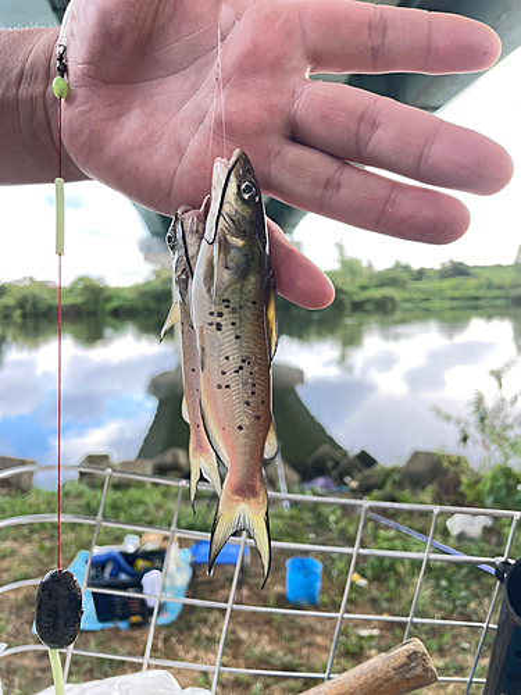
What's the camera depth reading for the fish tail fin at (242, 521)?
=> 24 centimetres.
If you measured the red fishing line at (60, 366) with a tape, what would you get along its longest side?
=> 22 centimetres.
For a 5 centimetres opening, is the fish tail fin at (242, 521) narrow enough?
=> Yes.
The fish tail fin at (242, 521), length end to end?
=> 4 centimetres.
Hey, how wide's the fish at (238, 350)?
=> 3 centimetres.
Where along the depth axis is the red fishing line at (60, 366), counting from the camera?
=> 30 centimetres.
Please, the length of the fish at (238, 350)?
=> 16 centimetres.
